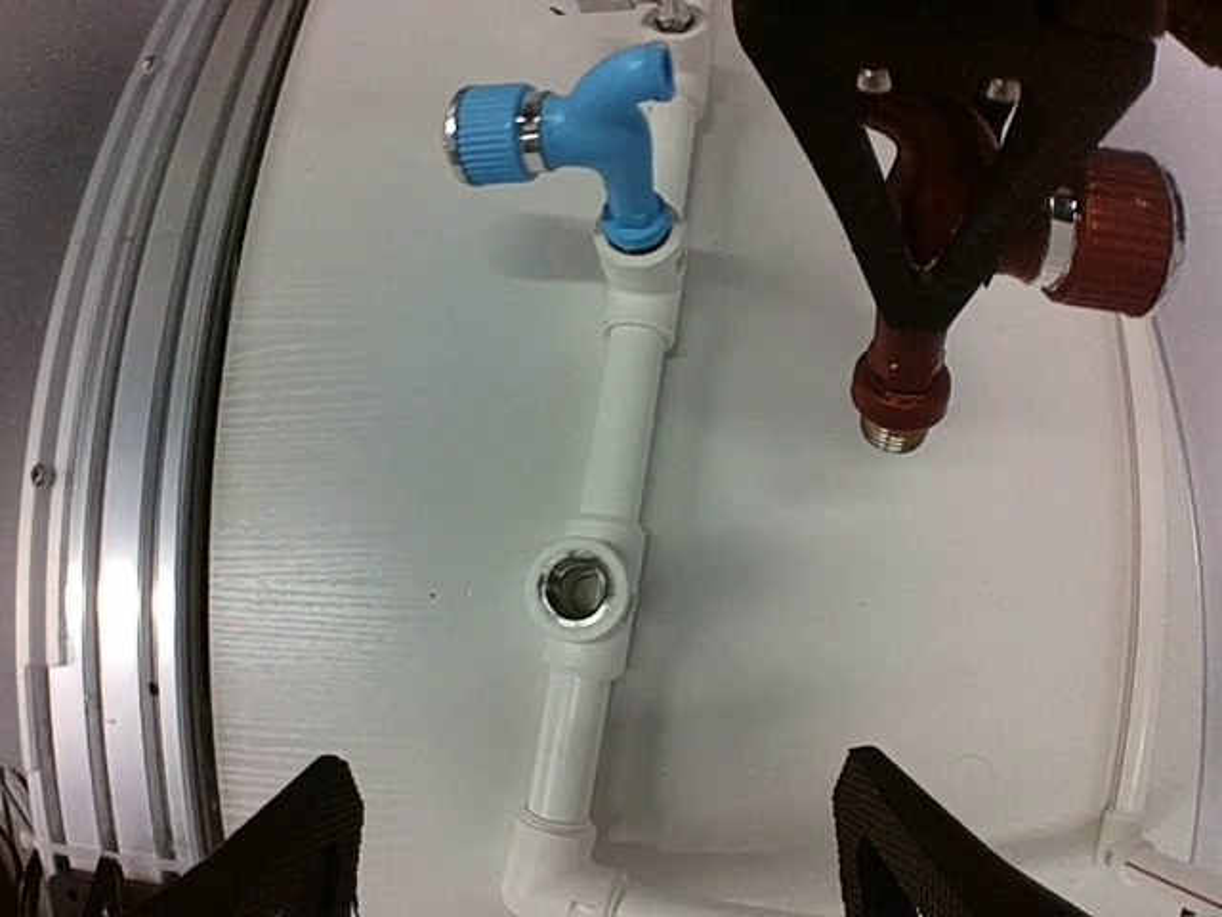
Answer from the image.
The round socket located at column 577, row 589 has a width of 3.7 cm.
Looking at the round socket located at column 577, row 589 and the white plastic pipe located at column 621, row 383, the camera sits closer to the round socket.
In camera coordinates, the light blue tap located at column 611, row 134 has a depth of 20.0 cm.
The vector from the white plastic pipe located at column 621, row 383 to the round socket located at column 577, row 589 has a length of 9.7 cm.
